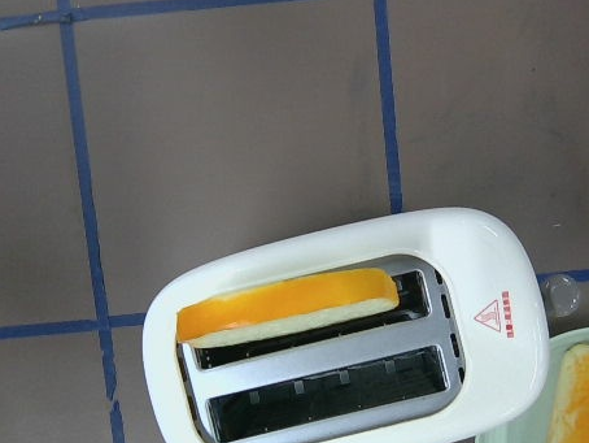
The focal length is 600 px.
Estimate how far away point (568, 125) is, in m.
0.475
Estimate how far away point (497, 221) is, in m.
0.324
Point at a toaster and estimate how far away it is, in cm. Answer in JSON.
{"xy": [426, 373], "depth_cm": 33.5}
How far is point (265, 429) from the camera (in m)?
0.338
